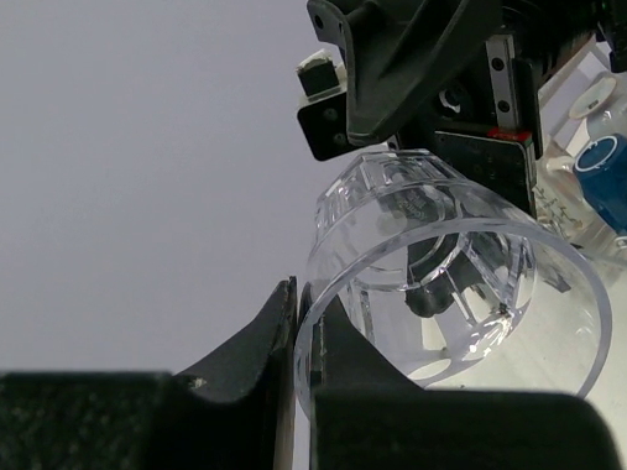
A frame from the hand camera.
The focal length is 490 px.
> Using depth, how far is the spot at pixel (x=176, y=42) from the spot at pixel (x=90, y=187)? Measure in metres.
roughly 0.228 metres
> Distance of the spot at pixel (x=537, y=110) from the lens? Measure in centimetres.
roughly 21.0 centimetres
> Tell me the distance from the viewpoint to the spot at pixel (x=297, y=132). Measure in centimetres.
roughly 71.5 centimetres
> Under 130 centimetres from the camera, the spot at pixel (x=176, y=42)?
yes
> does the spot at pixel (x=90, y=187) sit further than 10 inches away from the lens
yes
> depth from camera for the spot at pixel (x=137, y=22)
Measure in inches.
roughly 25.5 inches
